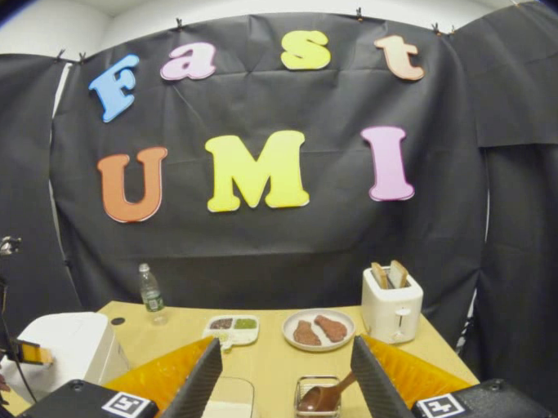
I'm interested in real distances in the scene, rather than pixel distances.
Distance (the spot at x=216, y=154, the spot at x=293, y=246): 0.460 m
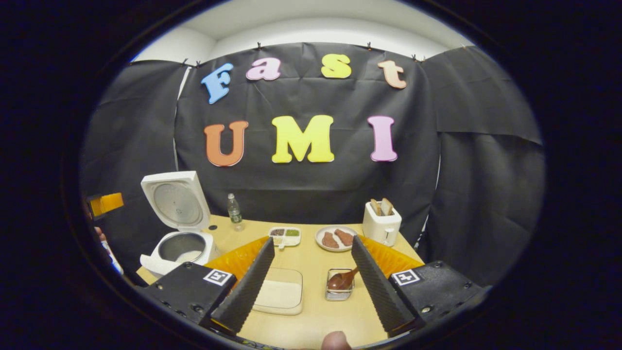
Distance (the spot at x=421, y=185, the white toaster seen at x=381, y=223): 0.602 m
